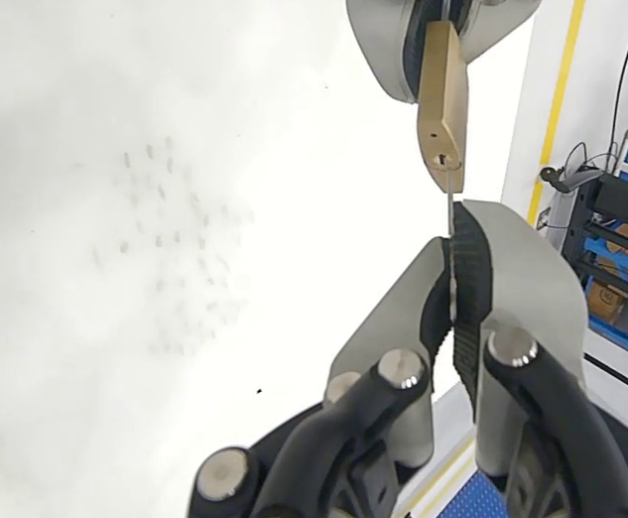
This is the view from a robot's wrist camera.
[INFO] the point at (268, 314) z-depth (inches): 14.5
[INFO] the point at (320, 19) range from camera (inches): 11.0
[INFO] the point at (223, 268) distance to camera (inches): 12.7
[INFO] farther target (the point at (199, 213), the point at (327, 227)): point at (327, 227)
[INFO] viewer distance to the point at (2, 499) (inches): 12.4
